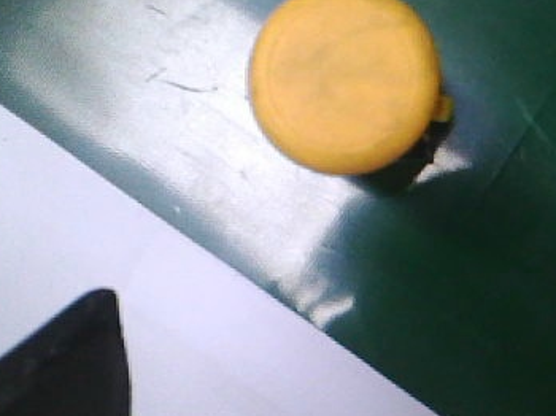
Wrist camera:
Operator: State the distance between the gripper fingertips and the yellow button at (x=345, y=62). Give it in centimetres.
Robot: approximately 4.7 centimetres
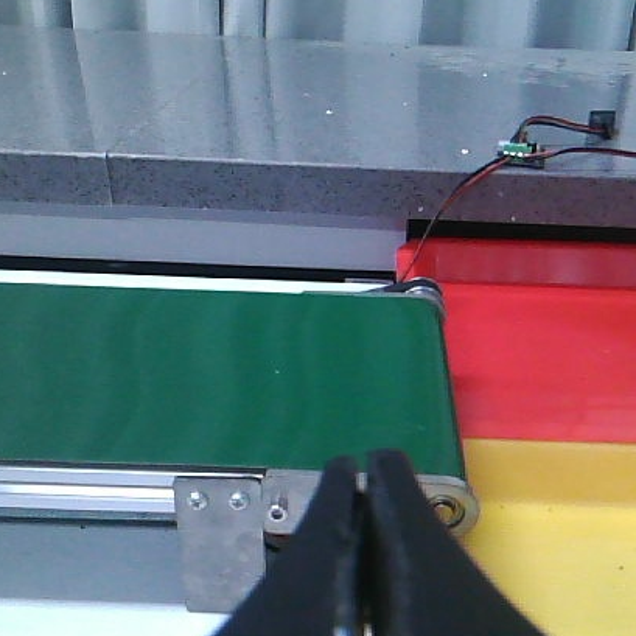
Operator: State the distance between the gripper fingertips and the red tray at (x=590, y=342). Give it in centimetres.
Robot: approximately 43.6 centimetres
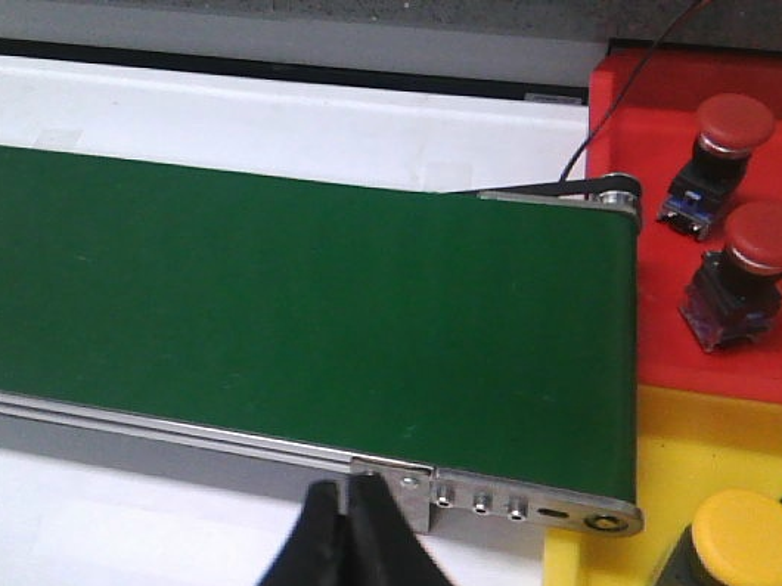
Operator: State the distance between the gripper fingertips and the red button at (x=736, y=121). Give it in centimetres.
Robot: approximately 35.2 centimetres
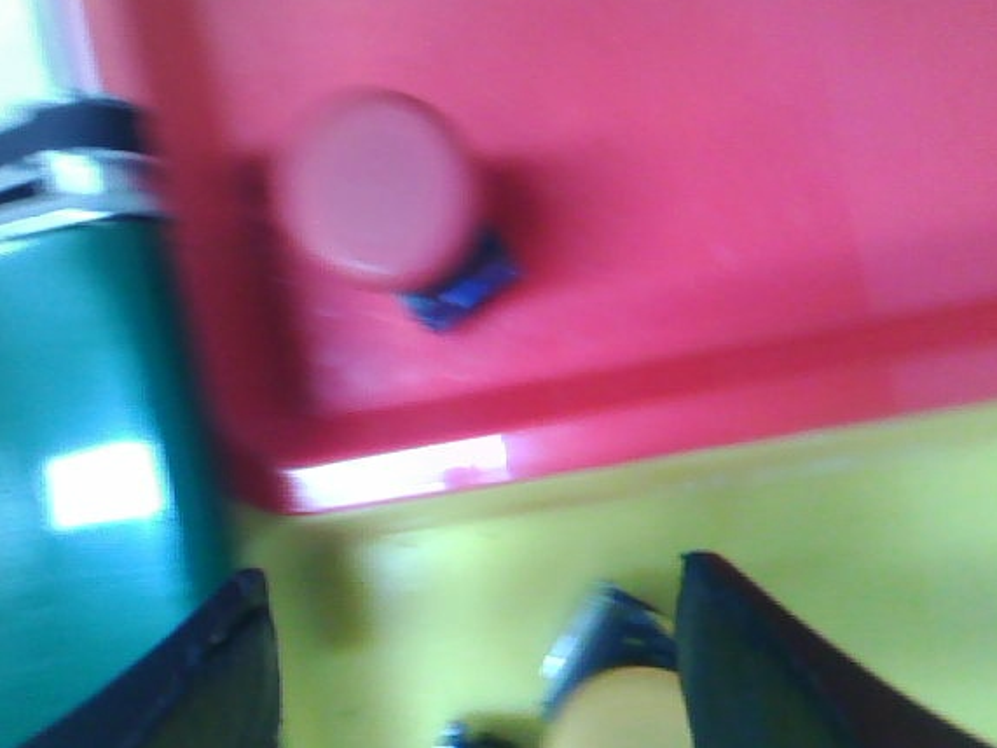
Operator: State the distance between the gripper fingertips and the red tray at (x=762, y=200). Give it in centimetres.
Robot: approximately 16.0 centimetres
